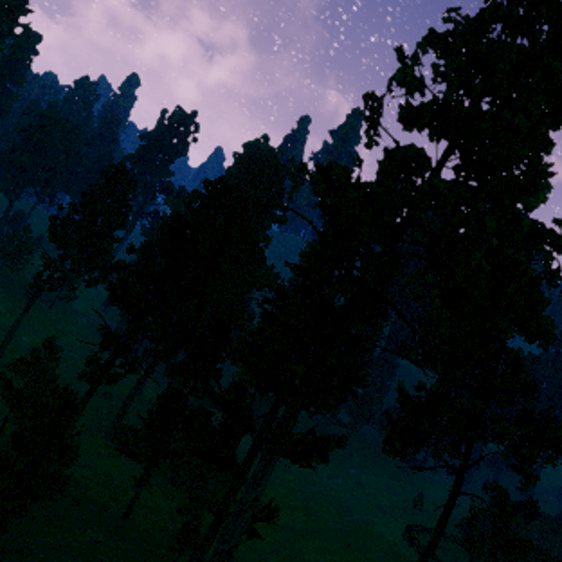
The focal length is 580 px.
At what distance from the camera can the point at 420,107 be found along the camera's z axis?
27857 millimetres

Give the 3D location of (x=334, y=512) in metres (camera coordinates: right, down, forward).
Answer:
(7.43, 28.87, 73.16)

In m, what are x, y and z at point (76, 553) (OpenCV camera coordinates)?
(-11.53, 16.21, 38.11)

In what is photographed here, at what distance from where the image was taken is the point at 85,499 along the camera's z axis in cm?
4693

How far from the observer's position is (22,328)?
8241cm

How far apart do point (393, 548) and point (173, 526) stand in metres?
26.5

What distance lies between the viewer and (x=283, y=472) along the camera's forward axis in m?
79.8

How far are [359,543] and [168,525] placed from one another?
23108 millimetres

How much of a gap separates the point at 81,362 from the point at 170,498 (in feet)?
100

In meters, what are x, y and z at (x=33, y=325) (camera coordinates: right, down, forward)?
(-31.73, 5.69, 85.86)

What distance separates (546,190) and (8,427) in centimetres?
5021

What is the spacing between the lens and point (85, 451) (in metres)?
59.1

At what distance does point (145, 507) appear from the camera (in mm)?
52876

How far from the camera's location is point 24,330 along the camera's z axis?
82166mm

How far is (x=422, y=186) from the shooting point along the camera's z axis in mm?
24773

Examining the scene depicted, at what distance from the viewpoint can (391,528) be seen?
7339 centimetres
